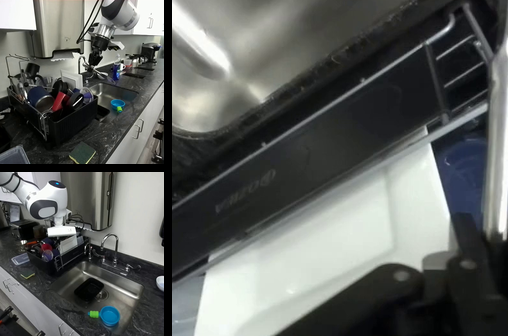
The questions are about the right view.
Input: Looking at this photo, what's the depth of the white dish at x=328, y=224 in centimeters? Leave out the unit.
Output: 29.8
Input: Compared to the spot at x=343, y=313, how much farther from the lens is the spot at x=322, y=282 in centimeters? Leave out the unit.
Output: 17.1
Input: Which one is farther, camera-wise: the knife at x=502, y=103 or the spot at x=219, y=13?
Output: spot at x=219, y=13
Input: How far from the white dish at x=328, y=224 is the knife at x=502, y=103 in centimeters? Leave out the unit.
Output: 17.9
Input: How much distance separates the camera from the spot at x=386, y=75 in centimeters? Leave out the unit.
Output: 33.1
Input: How much extra depth does the spot at x=242, y=80 have over the spot at x=283, y=98 in centimeters? Leave out the unit.
Output: 12.7
Input: What's the distance between the spot at x=386, y=75 and the spot at x=425, y=163 in centimeters? Leave out the unit.
Output: 9.3
Input: Depth reading at the spot at x=425, y=163 in centimeters? Leave out the unit.
Output: 26.4
